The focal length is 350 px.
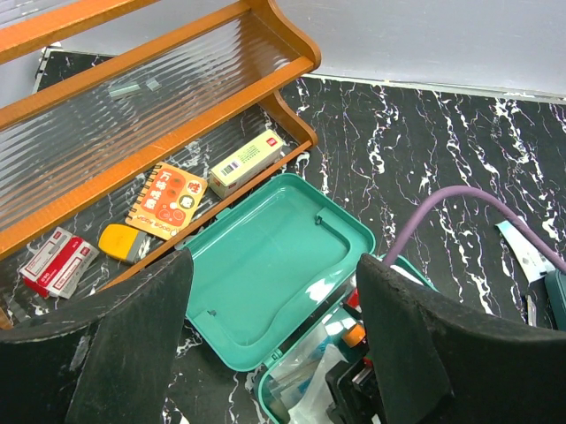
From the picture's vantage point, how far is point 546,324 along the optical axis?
511mm

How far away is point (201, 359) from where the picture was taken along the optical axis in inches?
16.83

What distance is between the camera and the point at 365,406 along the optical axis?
0.881 ft

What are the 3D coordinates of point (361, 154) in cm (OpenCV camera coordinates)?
(14.4, -10.3, 59.2)

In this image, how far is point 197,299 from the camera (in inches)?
15.13

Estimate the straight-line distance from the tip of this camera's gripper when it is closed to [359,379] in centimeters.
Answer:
17.0

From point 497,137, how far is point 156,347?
73.9 centimetres

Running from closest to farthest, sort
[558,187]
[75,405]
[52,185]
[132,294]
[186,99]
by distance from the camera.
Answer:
[75,405], [132,294], [52,185], [186,99], [558,187]

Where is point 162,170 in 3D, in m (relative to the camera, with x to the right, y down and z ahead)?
(-0.166, -0.063, 0.502)

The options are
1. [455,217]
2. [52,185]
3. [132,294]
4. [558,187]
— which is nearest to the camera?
[132,294]

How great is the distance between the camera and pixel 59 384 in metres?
0.061

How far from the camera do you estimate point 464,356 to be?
0.062m

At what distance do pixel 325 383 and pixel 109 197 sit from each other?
378 mm

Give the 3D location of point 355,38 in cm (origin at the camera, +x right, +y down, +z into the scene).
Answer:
(14.0, -31.4, 61.3)

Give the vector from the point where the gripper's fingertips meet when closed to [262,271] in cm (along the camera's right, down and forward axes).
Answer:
(-1.5, 4.8, 25.4)

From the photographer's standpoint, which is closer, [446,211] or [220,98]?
[220,98]

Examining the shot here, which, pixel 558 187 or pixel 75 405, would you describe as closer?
pixel 75 405

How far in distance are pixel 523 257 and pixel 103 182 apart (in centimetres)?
61.4

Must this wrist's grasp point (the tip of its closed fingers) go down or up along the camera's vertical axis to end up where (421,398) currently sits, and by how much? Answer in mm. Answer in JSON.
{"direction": "down", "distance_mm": 25}

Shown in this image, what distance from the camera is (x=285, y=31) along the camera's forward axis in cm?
44.7

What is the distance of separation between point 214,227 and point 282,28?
0.273 metres

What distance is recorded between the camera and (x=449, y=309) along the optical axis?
84 mm

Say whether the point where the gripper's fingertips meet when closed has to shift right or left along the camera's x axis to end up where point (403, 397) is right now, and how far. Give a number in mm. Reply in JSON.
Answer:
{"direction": "right", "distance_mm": 36}

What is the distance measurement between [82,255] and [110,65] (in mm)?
229

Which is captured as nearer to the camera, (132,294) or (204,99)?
(132,294)

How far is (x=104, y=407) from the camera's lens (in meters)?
0.076

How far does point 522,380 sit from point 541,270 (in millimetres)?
630
